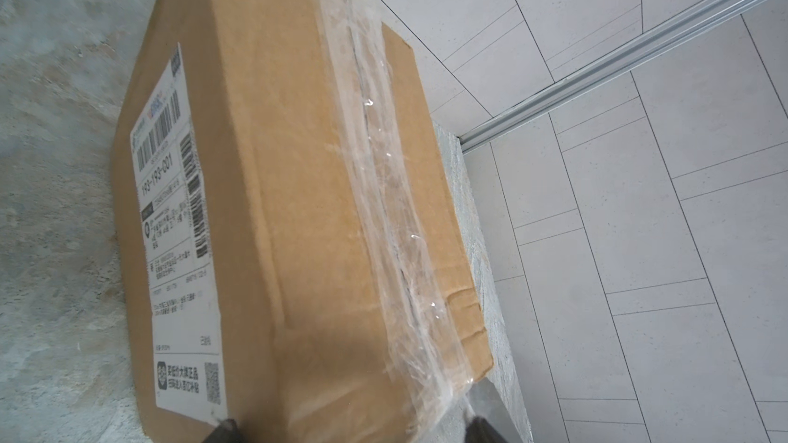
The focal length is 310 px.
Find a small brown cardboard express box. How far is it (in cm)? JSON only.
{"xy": [262, 332], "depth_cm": 8.0}
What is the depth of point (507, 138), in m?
0.71
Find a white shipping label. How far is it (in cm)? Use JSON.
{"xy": [187, 352], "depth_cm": 11.7}
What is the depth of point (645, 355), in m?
0.55
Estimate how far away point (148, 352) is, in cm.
15.6
